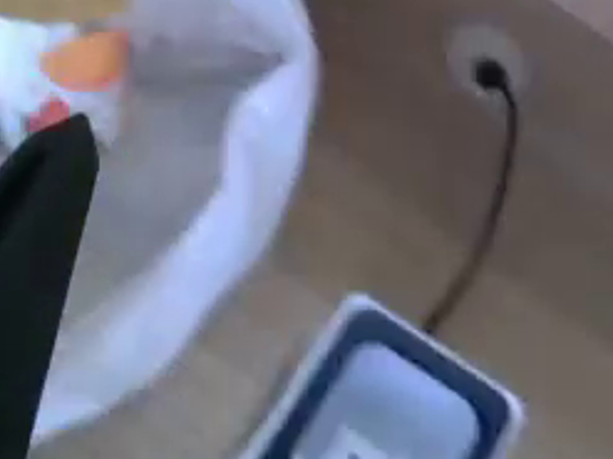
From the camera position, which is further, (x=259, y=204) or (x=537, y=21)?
(x=537, y=21)

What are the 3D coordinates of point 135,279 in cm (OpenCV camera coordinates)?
(-7.4, 2.1, 35.9)

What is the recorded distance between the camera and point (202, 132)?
0.428m

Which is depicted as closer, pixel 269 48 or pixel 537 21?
pixel 269 48

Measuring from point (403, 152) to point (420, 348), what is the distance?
0.153 metres

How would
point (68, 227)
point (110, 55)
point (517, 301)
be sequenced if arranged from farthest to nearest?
point (517, 301) → point (110, 55) → point (68, 227)

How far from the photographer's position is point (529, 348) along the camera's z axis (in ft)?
1.468

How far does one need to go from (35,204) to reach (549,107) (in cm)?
46.4

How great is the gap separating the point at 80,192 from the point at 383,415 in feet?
0.843

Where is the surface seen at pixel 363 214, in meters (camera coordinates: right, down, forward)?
(0.033, -0.009, 0.453)

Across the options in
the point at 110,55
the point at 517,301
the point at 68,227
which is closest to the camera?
the point at 68,227

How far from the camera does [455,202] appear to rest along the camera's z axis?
0.470 meters

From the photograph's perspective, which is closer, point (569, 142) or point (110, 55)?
point (110, 55)

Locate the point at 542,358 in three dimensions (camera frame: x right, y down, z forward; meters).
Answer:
(0.131, 0.071, 0.446)

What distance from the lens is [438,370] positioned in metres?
0.356

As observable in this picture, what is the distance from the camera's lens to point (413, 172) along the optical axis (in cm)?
47.1

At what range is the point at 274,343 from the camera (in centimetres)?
41.3

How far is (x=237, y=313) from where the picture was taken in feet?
1.359

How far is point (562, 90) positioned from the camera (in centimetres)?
52.1

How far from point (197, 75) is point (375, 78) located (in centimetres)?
11.5

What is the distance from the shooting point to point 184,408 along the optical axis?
39.2cm

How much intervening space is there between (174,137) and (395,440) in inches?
7.62

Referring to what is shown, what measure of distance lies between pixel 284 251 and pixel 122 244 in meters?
0.084
